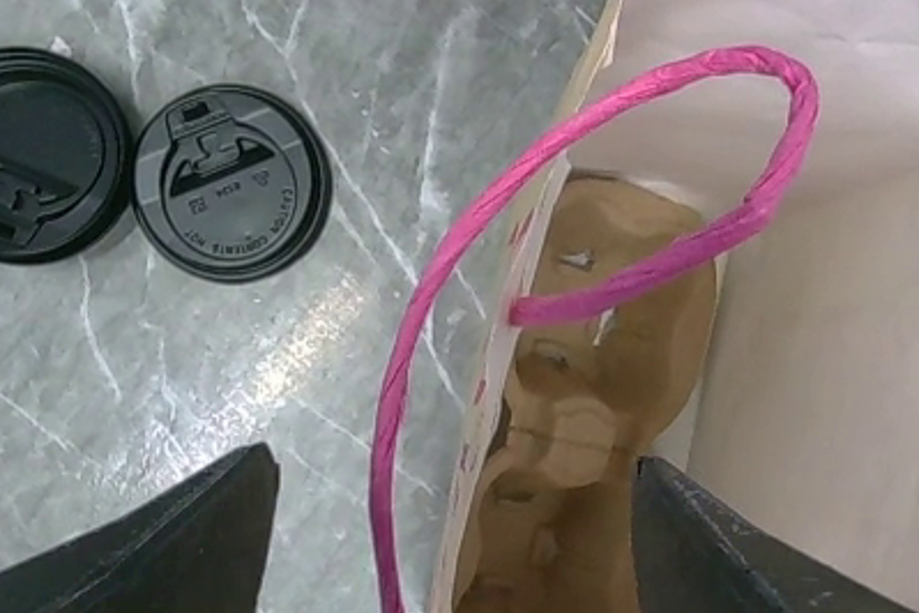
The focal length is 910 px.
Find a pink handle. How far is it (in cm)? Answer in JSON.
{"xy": [747, 222], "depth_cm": 12.6}
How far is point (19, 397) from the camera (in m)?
0.413
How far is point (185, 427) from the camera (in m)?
0.418
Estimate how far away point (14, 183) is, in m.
0.388
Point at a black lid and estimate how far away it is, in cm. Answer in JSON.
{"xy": [14, 144], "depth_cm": 39.2}
